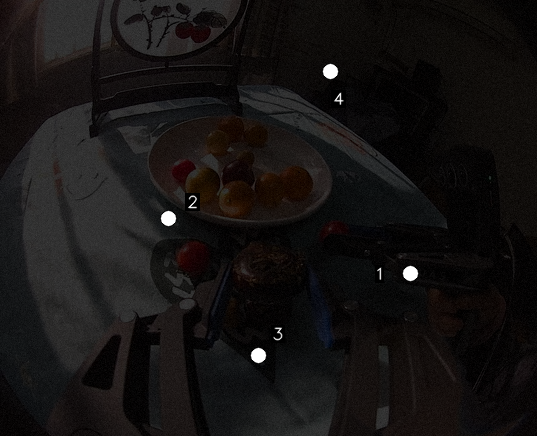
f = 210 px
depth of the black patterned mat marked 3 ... 14.1 centimetres
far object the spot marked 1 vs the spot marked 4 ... The spot marked 4
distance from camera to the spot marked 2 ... 20.7 centimetres
